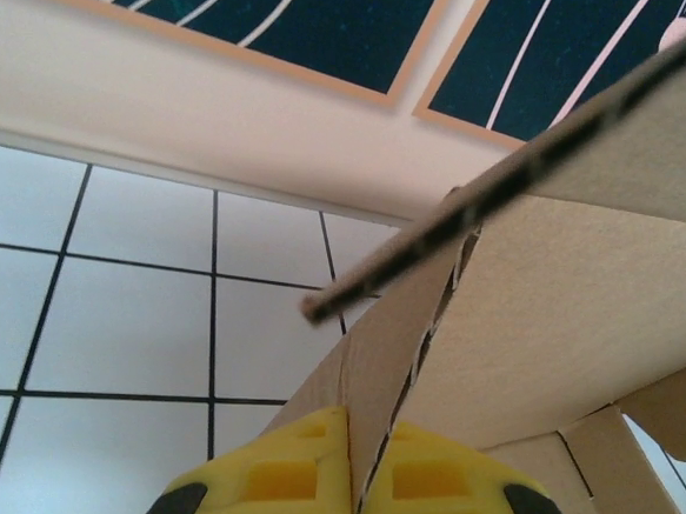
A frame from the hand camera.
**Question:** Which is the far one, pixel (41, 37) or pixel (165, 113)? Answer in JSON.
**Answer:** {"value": "pixel (165, 113)"}

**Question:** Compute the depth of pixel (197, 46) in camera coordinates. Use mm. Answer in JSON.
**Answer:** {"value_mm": 358}

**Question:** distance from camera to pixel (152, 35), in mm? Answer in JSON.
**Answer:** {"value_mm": 347}

